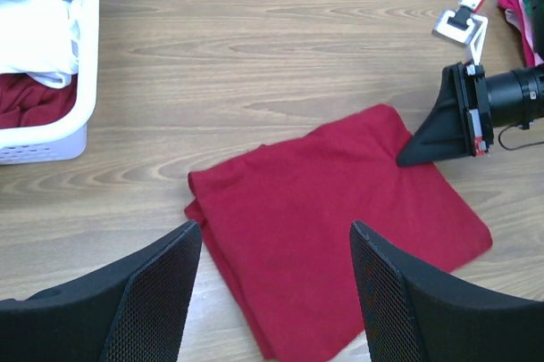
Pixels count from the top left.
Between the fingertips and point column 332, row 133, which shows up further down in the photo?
the fingertips
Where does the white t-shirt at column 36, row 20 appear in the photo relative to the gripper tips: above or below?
above
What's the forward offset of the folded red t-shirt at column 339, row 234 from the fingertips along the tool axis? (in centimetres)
11.8
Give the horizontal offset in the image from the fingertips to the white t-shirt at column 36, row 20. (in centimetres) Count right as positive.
-23.3
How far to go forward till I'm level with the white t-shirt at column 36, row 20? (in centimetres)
25.0
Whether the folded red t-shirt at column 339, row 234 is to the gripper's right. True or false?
true
